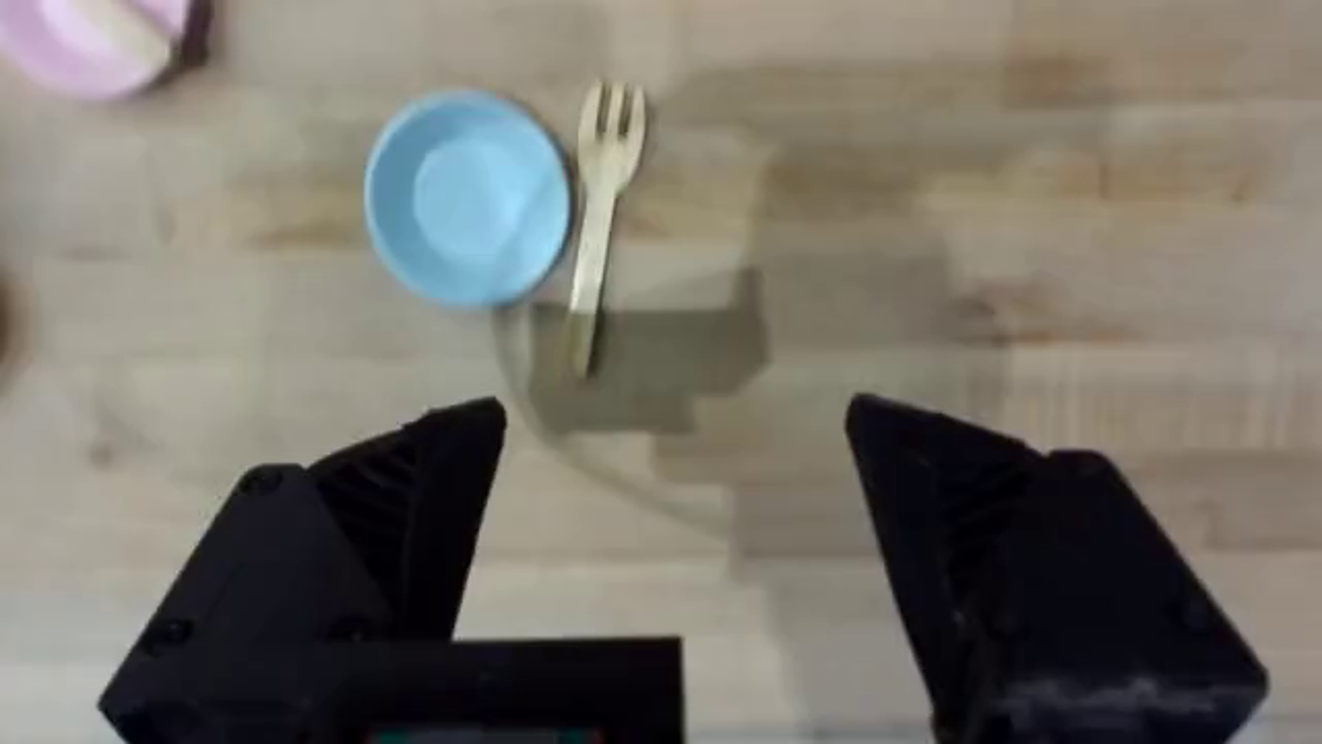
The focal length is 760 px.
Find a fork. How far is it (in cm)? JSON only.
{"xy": [612, 131], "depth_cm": 29.0}
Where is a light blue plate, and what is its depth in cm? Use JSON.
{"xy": [465, 199], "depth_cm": 29.4}
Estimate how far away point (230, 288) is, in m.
0.307
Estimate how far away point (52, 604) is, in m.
0.335
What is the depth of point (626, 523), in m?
0.324
